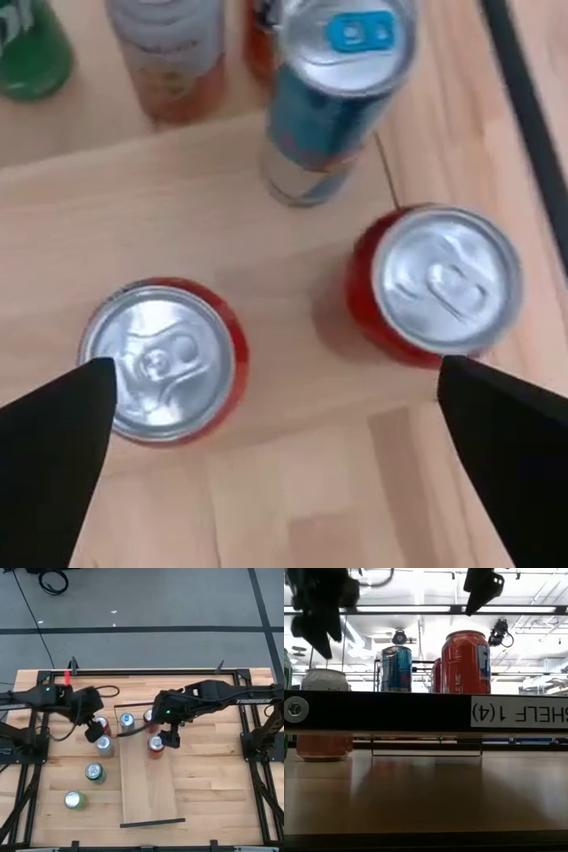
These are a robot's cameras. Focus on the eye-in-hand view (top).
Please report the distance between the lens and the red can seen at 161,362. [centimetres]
18
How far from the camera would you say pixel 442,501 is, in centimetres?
35
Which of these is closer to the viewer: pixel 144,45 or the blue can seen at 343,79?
blue can seen at 343,79
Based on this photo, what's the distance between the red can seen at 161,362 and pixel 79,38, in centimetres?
30
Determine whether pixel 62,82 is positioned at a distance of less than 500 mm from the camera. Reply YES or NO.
YES
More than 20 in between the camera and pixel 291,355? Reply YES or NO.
NO
